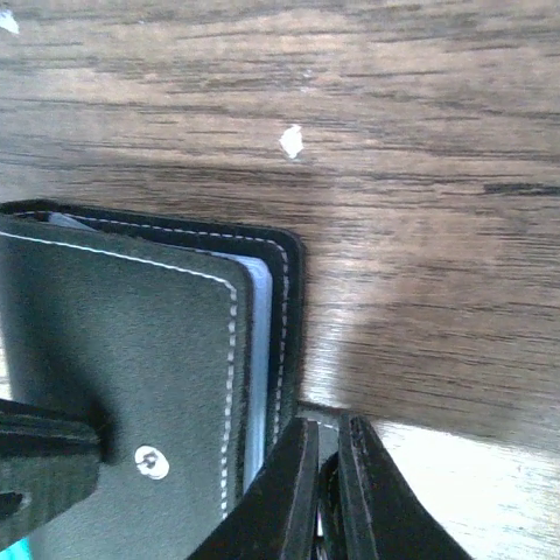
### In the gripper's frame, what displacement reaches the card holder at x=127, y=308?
4.2 cm to the left, 2.6 cm up, 1.1 cm forward

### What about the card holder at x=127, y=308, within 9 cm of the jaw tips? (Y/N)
Y

